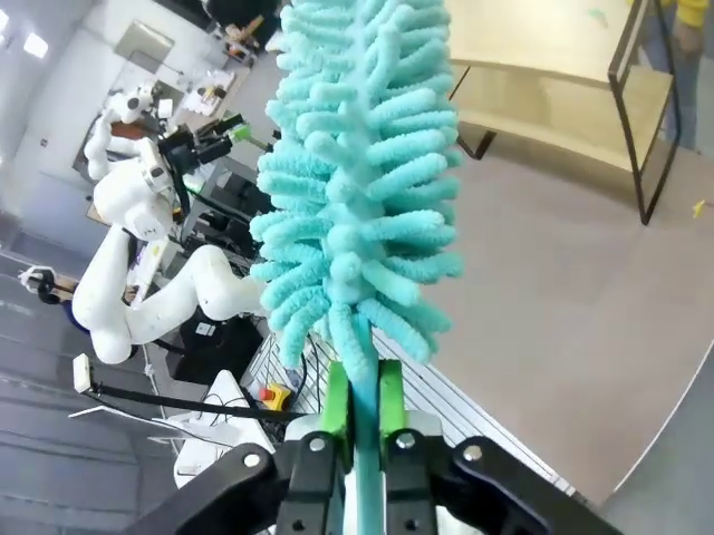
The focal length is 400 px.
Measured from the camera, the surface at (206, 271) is 101.0 centimetres away.
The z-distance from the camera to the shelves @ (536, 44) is 39.9 centimetres.
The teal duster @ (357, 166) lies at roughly 11.5 centimetres from the camera.
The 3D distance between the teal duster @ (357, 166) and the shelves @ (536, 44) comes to 43.8 centimetres.
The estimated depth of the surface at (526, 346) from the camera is 64.8 centimetres.
